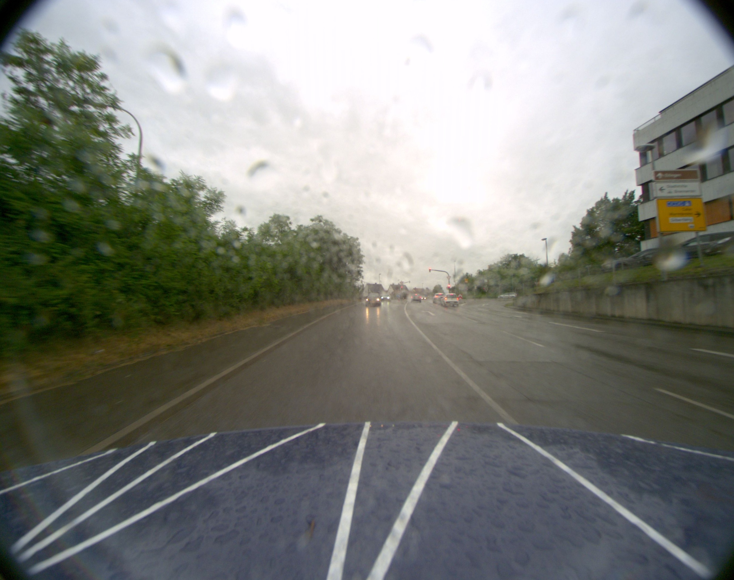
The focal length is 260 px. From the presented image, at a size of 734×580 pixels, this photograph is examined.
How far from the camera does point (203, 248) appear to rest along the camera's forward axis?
8.74m

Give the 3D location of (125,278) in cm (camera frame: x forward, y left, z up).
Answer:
(603, 568, 34)

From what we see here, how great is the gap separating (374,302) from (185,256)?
23.5 m

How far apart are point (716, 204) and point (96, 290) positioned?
32.8m

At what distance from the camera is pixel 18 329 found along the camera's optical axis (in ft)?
14.7

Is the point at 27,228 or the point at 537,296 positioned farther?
the point at 537,296

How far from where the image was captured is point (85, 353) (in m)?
5.22

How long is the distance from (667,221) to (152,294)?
1924 cm

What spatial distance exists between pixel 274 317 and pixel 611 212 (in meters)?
34.3

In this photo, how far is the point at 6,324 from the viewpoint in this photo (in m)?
4.25

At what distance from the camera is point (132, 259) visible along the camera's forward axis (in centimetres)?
672

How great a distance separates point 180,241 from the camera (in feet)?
28.4

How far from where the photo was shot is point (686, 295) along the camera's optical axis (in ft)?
32.5

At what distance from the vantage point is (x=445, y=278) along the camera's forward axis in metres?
48.4

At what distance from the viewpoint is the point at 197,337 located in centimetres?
790

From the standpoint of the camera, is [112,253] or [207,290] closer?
[112,253]

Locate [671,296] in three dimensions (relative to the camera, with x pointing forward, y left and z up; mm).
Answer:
(10427, -12255, -142)

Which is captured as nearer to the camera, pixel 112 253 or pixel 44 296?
pixel 44 296

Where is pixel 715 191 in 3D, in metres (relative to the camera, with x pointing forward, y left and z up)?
(17.64, -23.77, 6.94)

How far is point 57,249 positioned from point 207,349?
143 inches

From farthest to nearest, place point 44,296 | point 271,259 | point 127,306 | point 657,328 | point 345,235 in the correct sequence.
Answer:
point 345,235, point 271,259, point 657,328, point 127,306, point 44,296

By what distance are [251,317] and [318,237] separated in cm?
1831

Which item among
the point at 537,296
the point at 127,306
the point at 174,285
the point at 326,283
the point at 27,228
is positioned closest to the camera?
the point at 27,228
